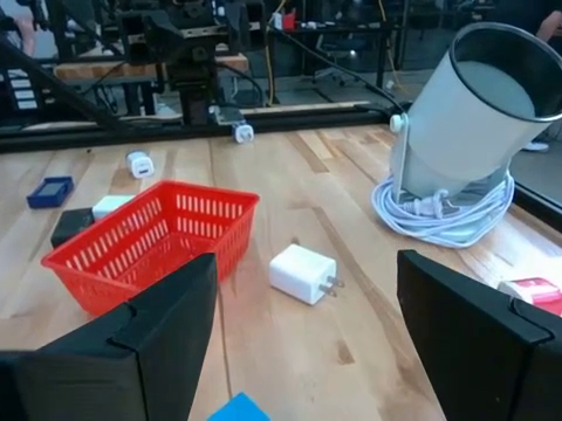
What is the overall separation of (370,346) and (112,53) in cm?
172.5

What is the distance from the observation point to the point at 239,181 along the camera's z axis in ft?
1.73

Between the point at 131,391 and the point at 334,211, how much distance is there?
40.3 centimetres

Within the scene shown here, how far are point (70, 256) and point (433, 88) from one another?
12.87 inches

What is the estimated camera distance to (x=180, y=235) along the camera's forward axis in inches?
15.44

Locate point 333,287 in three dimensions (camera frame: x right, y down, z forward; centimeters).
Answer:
(4.5, 6.6, 33.3)

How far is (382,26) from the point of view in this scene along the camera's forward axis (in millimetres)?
4020

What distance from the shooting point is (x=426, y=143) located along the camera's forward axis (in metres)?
0.35

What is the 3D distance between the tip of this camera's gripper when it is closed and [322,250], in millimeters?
274

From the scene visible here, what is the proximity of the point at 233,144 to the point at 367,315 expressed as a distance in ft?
1.41

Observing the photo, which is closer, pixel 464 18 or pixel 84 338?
pixel 84 338

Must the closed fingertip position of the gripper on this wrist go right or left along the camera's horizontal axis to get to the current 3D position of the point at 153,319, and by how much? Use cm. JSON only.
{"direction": "left", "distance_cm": 3.3}

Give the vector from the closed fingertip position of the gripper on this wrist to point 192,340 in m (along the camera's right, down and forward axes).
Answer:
(-0.030, 0.011, -0.025)

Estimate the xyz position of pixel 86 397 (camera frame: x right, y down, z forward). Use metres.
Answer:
(-0.024, 0.023, 0.046)

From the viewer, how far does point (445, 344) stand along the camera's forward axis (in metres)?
0.08

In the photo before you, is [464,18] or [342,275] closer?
[342,275]

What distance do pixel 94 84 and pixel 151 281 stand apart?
1464 millimetres

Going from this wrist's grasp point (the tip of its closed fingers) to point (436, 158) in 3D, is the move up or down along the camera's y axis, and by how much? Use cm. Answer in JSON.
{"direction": "up", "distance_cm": 6.7}

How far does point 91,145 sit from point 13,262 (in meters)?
0.34

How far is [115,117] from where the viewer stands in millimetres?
667

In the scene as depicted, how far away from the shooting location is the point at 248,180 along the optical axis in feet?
1.74

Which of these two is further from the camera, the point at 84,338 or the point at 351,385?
the point at 351,385

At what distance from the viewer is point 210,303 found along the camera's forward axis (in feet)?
0.32

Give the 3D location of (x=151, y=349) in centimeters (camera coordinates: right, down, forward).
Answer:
(-2.2, 2.3, 6.4)

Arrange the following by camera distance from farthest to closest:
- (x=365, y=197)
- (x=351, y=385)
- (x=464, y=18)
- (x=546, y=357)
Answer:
1. (x=464, y=18)
2. (x=365, y=197)
3. (x=351, y=385)
4. (x=546, y=357)

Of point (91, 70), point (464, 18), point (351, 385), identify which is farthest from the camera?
point (464, 18)

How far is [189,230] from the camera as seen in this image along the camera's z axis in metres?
0.39
